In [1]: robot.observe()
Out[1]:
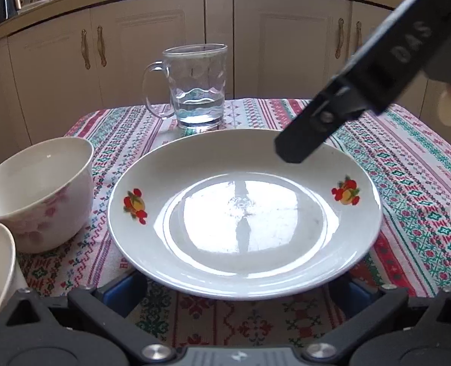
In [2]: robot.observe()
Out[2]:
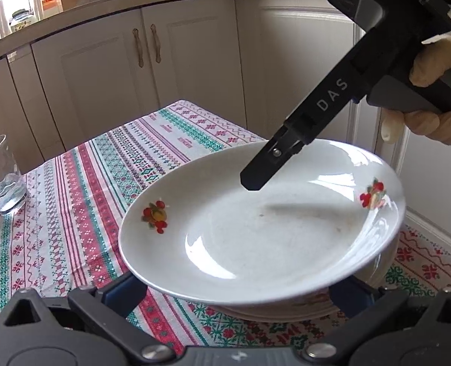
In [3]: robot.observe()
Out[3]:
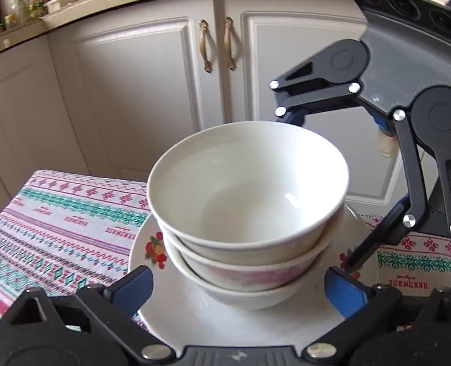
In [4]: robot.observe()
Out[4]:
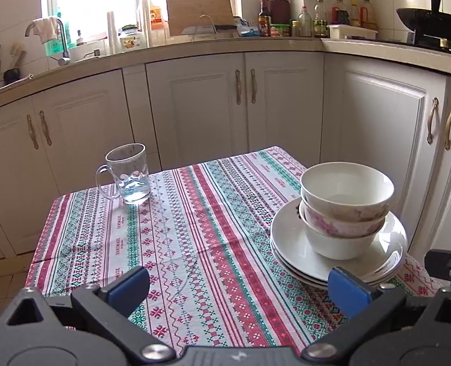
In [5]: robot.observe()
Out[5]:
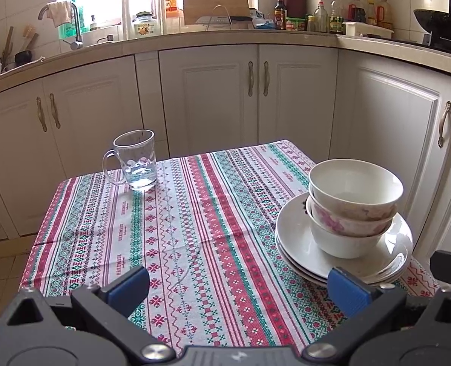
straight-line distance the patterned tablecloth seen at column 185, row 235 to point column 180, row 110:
75.5cm
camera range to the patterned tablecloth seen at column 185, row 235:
40.6cm
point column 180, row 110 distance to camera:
106.1cm
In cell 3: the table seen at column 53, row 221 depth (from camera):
29.6cm
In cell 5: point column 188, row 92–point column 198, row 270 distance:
83.5cm
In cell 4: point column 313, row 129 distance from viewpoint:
126.5cm
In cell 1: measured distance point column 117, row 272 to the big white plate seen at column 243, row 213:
9.5cm
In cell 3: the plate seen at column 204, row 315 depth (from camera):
18.5cm
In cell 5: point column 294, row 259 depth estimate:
29.0cm
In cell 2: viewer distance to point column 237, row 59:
108.1cm
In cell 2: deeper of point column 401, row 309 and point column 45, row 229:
point column 45, row 229
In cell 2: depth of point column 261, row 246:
17.3cm
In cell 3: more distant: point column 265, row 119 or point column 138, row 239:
point column 265, row 119
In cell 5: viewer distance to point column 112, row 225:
43.5cm
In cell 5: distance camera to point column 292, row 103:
115.4cm
